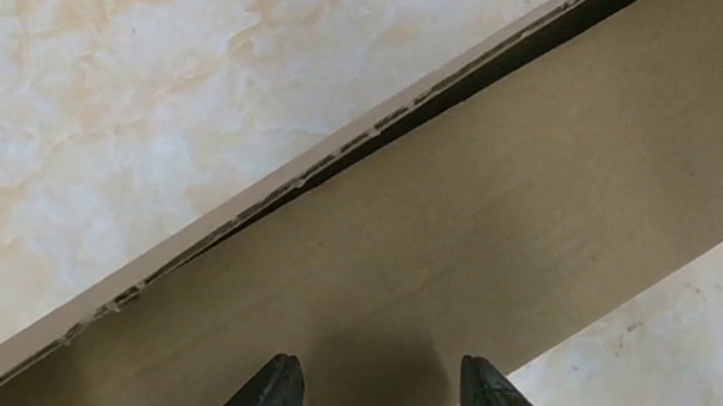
(1) Side of the plain brown cardboard @ 532,207 with respect to the end effector: left or right? Tell me briefly.
Solution: From what I can see, right.
(2) How far past the fingertips, in the pointing direction, is the plain brown cardboard @ 532,207? Tell me briefly.
Solution: About 41 millimeters along the axis.
